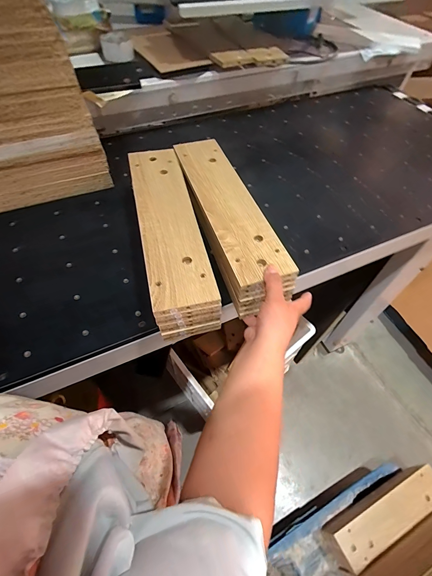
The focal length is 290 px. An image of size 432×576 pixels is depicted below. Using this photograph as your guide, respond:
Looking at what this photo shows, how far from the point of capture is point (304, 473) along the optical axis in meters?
1.140

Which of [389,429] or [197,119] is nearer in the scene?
[197,119]

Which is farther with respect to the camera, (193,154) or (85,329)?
(193,154)

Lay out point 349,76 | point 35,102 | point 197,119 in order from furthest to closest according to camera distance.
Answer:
point 349,76, point 197,119, point 35,102

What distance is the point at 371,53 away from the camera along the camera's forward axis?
900mm

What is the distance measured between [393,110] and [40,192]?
40.44 inches

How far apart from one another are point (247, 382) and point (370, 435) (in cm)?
114.7

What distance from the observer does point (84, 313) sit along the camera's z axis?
475 mm

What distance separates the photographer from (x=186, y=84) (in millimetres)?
781

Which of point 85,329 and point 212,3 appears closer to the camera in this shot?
point 85,329

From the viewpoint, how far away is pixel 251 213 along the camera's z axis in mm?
488

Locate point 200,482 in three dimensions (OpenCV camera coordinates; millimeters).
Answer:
(-16, 193, 289)

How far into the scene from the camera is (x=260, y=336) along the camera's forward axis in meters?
0.372

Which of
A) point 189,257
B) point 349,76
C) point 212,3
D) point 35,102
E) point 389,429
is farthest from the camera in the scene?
point 389,429

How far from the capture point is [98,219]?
23.74 inches

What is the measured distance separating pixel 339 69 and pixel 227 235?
0.836 m

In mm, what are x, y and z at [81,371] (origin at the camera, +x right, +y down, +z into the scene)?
(-210, 130, 455)

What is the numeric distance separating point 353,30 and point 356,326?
109.0 centimetres

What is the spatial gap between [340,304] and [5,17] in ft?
3.718

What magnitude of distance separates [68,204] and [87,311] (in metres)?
0.287

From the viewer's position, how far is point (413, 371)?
1.379m

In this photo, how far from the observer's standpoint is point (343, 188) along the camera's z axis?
0.681 metres

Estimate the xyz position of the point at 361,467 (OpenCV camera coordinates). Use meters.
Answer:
(0.567, 0.699, 1.135)
